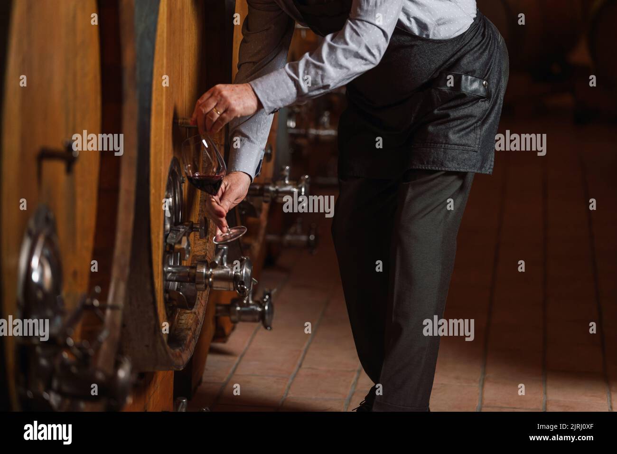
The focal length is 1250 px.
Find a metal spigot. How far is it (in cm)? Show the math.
Pixel: (215, 273)
Edge pixels: (164, 272), (252, 274)
Apparent size = √((252 − 164)² + (274 − 272)²) = 88 px
Actual size ≈ 18.7 cm
Distance = focal length × actual size / apparent size = 1250 × 18.7 / 88 = 265.6 cm
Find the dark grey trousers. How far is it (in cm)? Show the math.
Pixel: (404, 277)
Edge pixels: (393, 410), (407, 171)
Apparent size = √((407 − 393)² + (410 − 171)²) = 239 px
Actual size ≈ 52.0 cm
Distance = focal length × actual size / apparent size = 1250 × 52.0 / 239 = 272.0 cm
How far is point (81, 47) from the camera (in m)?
2.071
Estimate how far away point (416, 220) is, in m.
2.673
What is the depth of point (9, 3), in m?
1.835
